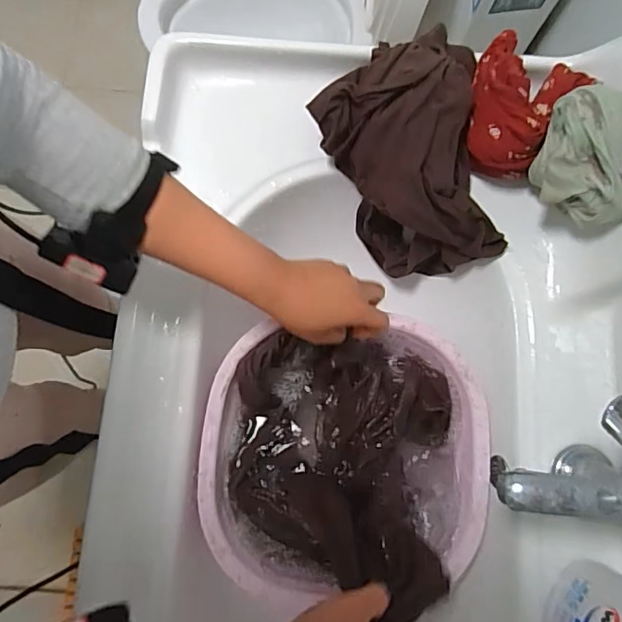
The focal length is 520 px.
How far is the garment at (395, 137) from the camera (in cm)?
52.7
